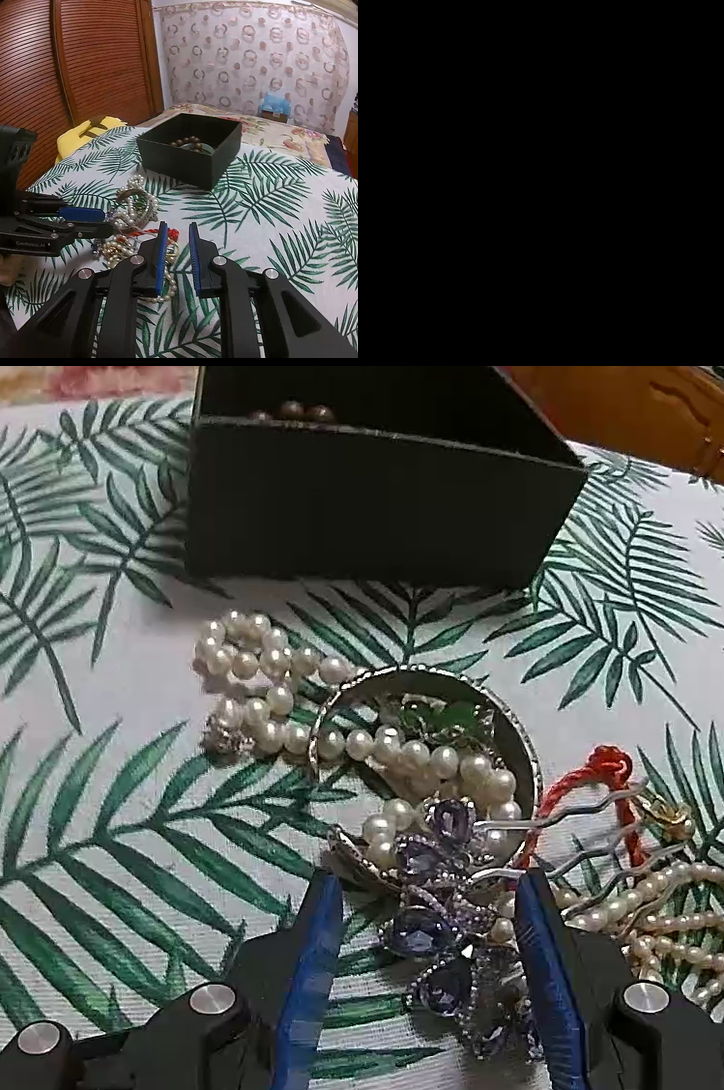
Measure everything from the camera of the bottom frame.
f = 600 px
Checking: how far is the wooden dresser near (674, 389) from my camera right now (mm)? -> 1243 millimeters
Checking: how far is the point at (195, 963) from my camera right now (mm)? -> 116 millimeters
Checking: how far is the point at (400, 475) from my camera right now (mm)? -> 166 millimeters
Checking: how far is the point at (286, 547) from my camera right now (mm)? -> 181 millimeters
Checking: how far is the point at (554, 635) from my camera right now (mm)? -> 207 millimeters
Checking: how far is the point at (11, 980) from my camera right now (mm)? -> 102 millimeters
